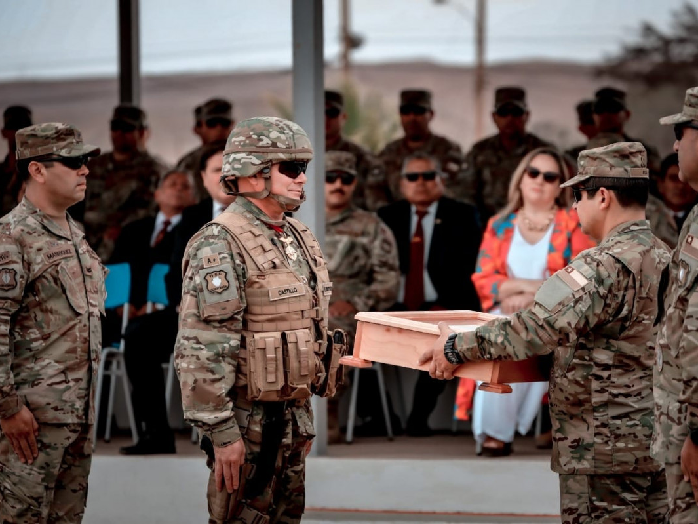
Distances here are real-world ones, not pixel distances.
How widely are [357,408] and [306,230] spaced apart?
6.38 m

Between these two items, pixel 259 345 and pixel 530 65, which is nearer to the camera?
pixel 259 345

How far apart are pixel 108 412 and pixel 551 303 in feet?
23.4

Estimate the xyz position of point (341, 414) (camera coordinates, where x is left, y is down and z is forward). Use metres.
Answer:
(0.05, 1.03, 14.66)

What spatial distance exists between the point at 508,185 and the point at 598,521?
368 inches

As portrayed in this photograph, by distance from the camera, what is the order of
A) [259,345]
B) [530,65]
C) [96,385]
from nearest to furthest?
[259,345]
[96,385]
[530,65]

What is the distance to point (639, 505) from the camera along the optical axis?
306 inches

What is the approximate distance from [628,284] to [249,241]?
1.33 metres

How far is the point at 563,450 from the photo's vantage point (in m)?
7.80

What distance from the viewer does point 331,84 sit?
70.5ft

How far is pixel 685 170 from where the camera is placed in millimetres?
6844

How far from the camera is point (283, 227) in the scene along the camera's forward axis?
26.0ft

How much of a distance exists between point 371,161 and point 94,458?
5.67 m

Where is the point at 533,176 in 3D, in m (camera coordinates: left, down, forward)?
(-1.09, -0.50, 12.81)

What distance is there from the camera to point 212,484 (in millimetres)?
7480

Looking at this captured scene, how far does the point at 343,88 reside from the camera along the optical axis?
70.8ft

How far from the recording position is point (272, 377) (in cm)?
734

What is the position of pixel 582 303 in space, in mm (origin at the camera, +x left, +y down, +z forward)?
(-792, 140, 7350)

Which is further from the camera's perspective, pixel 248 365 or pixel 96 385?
pixel 96 385

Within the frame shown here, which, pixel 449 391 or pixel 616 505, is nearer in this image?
pixel 616 505

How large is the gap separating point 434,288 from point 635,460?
21.5 feet

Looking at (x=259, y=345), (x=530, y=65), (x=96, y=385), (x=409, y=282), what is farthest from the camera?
(x=530, y=65)

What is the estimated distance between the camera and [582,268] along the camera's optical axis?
745cm
